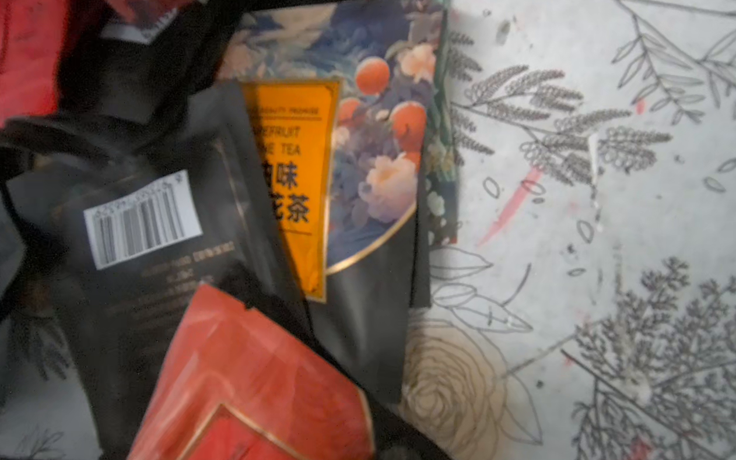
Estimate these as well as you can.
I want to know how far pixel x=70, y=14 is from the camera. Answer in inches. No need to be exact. 4 inches
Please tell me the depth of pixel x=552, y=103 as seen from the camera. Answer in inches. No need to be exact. 4 inches
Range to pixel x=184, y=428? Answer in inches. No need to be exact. 4 inches
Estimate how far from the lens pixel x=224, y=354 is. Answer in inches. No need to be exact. 4 inches
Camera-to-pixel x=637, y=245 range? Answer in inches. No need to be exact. 4 inches
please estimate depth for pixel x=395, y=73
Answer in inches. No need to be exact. 4 inches
